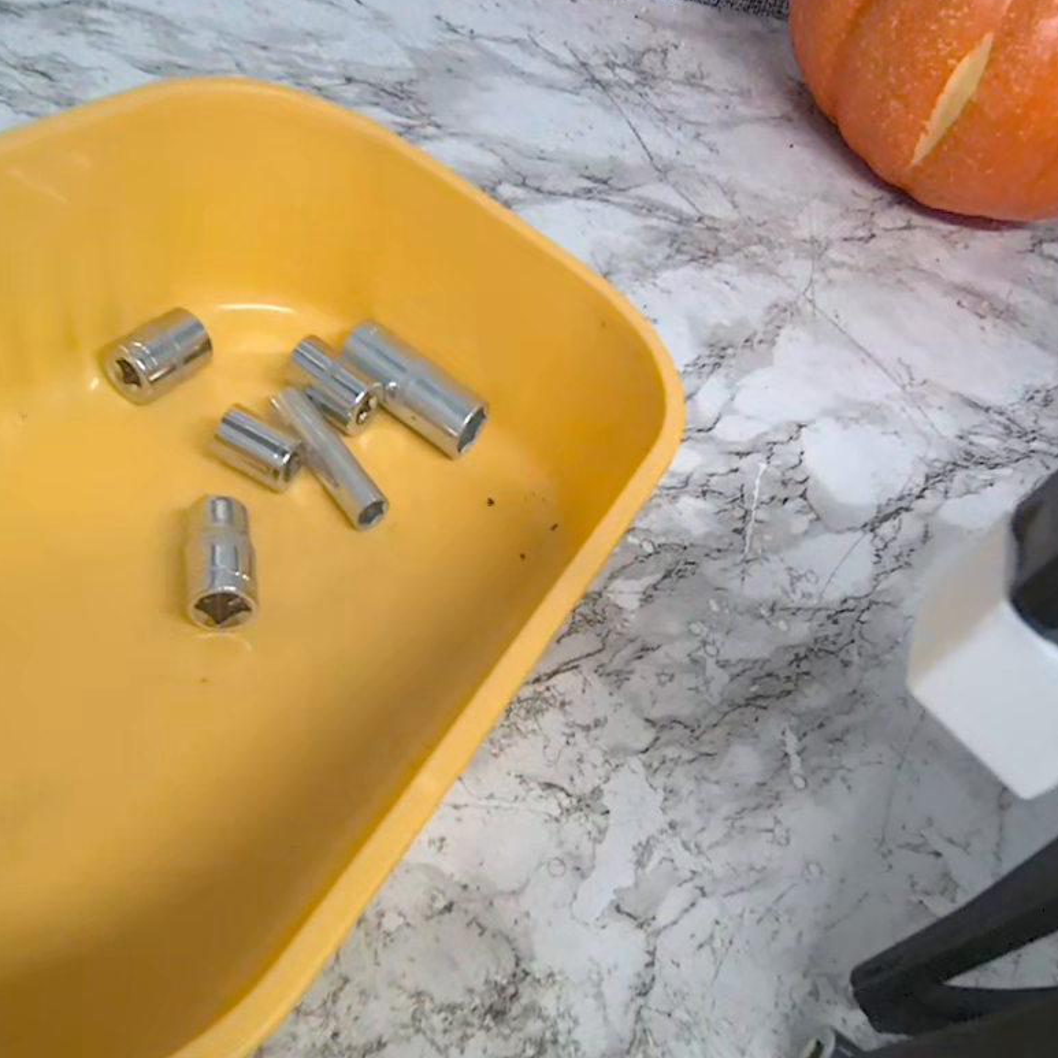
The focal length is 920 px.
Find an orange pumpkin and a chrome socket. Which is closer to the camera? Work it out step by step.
Orange pumpkin: pixel (999, 23), depth: about 41.2 cm
Chrome socket: pixel (433, 405), depth: about 26.7 cm
Comparison: 26.7 < 41.2
Closer: chrome socket
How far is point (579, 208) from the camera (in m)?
0.376
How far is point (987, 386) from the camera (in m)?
0.418
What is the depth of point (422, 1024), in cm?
19.2
